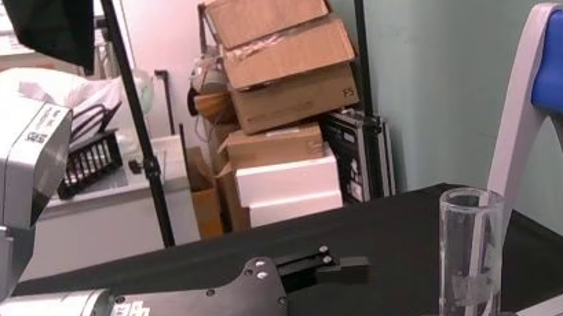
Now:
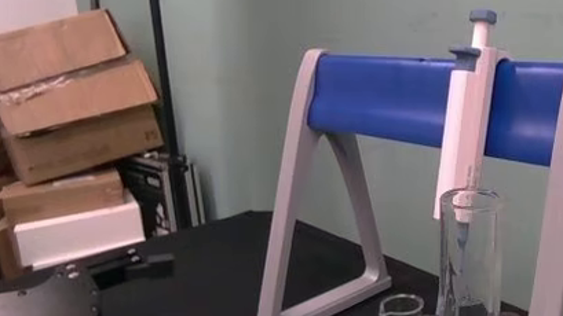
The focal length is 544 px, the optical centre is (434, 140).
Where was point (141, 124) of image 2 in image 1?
[340, 81]
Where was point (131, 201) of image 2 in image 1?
[329, 154]
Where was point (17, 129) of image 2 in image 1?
[239, 84]
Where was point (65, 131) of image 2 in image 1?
[276, 86]
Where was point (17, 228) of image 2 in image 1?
[238, 173]
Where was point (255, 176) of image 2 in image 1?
[445, 139]
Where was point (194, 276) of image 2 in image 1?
[386, 258]
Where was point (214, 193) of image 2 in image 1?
[403, 154]
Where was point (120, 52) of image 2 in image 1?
[323, 11]
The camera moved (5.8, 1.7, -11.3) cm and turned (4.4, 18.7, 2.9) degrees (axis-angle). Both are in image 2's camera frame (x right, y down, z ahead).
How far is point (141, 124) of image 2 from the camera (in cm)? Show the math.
In image 1: (340, 81)
Lens distortion: small
Without the rotation = (340, 81) rotated by (-4.4, -18.7, -2.9) degrees = (137, 129)
Parallax in y = 129 - 124 = 5 px, too small to triangulate
Estimated depth ~ 175.9 cm
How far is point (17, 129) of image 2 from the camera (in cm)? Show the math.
In image 1: (239, 84)
Lens distortion: too large to triangulate
Estimated depth ~ 150.3 cm
